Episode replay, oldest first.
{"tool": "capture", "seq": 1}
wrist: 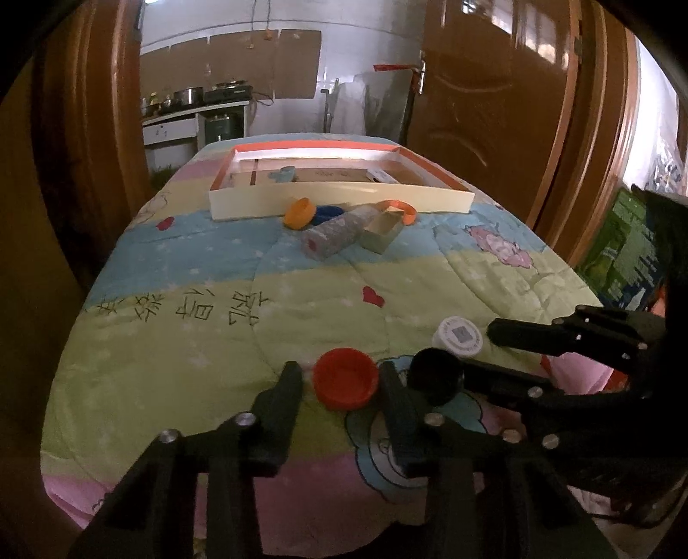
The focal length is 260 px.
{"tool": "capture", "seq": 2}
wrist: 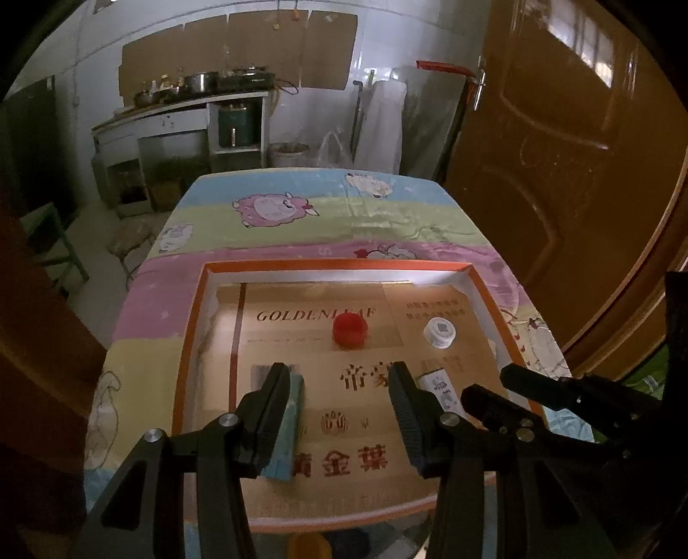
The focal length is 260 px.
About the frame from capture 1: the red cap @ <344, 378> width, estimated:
29 mm
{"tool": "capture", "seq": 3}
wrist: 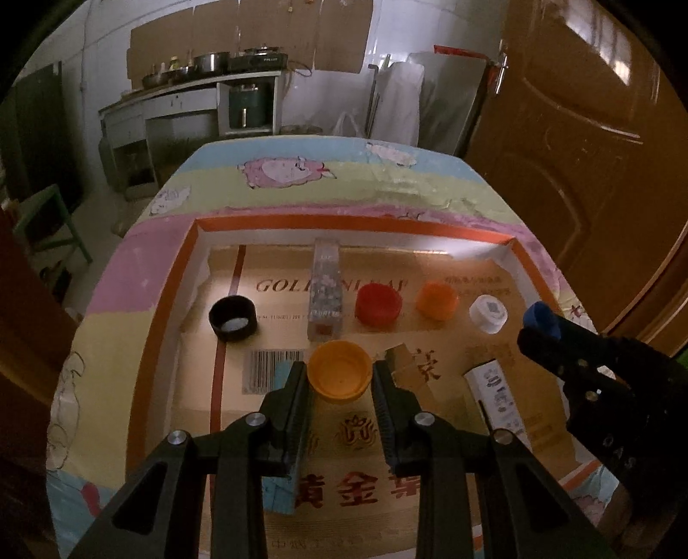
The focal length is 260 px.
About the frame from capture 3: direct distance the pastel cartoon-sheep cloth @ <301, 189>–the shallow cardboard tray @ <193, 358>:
219 mm
